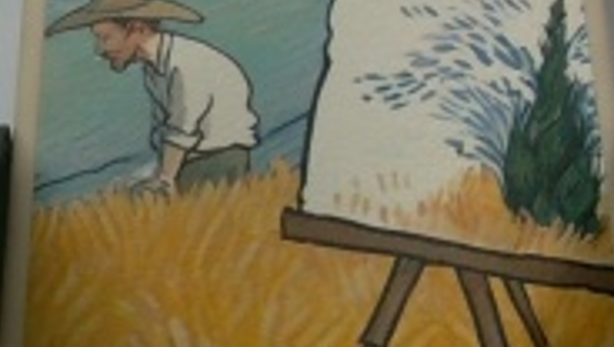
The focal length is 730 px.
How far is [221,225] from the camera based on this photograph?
0.265 feet

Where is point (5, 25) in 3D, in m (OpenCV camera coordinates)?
(-0.104, -0.051, 0.239)

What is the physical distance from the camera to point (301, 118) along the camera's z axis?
84 millimetres

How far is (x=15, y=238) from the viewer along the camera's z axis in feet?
0.267

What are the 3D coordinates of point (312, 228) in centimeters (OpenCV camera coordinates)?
(0.0, 0.6, 8.2)

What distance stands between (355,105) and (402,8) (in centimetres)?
1.4

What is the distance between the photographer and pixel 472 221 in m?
0.083

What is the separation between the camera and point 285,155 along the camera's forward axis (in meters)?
0.083

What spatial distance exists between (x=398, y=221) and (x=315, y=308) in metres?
0.013

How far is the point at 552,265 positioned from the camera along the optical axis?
0.083 metres

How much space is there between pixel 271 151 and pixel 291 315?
18mm

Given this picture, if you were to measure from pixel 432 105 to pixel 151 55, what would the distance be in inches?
1.31

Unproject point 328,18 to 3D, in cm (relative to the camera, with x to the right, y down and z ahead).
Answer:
(0.3, -1.9, 8.6)

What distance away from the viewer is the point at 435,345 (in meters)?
0.080

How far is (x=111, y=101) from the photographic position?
0.083 metres

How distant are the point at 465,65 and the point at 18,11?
20.1cm

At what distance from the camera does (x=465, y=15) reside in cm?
8.7
